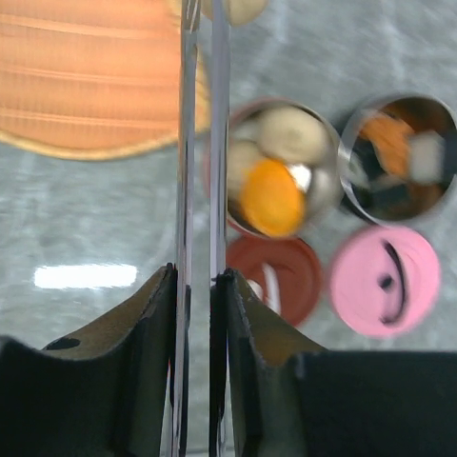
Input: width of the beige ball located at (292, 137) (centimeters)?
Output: 5.7 centimeters
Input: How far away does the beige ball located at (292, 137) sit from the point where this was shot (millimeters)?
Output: 290 millimeters
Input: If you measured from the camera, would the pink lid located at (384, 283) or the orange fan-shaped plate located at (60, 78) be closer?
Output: The orange fan-shaped plate
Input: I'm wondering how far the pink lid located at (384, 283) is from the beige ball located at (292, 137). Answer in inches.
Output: 8.0 inches
